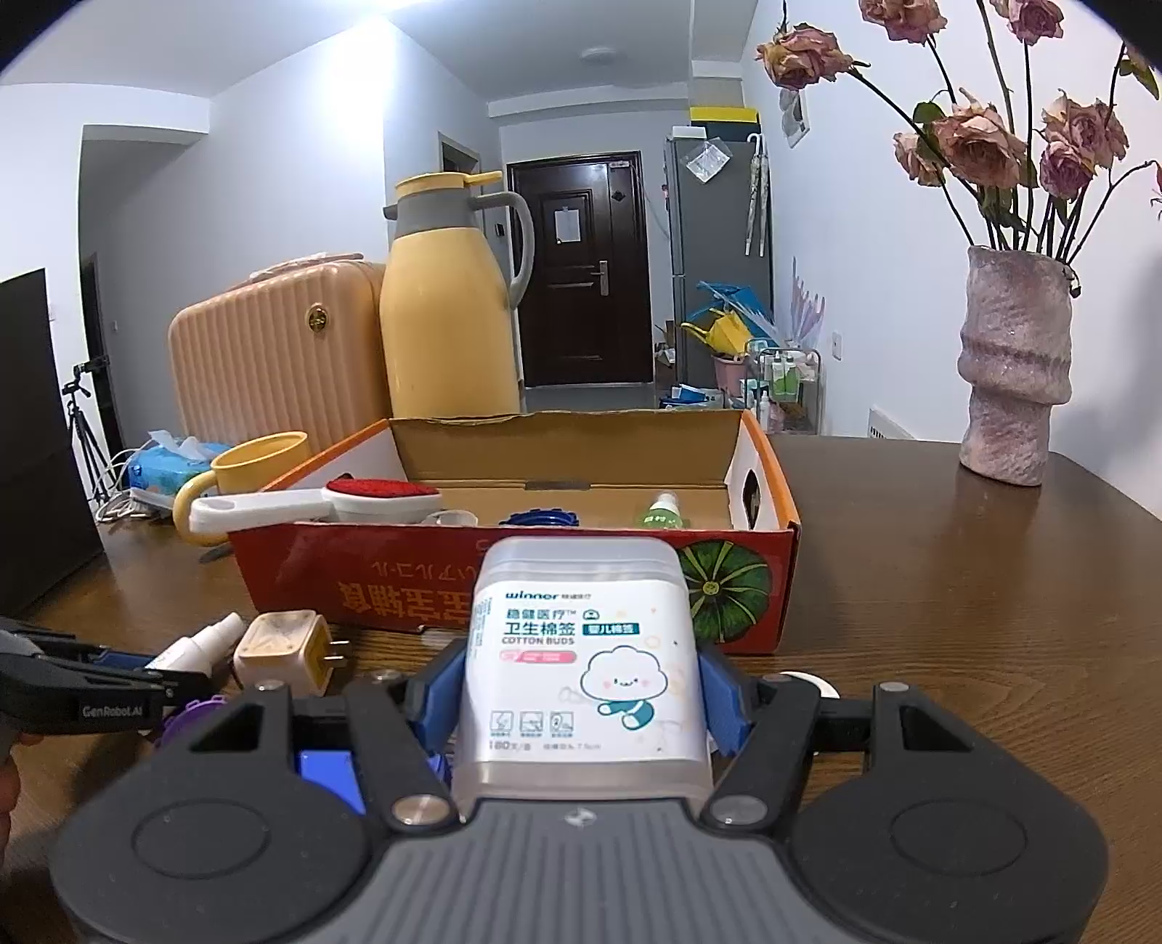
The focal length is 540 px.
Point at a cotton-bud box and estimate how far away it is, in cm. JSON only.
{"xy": [581, 653], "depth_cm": 12.3}
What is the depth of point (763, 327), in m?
2.150
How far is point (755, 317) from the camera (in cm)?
216.5
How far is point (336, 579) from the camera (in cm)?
28.3
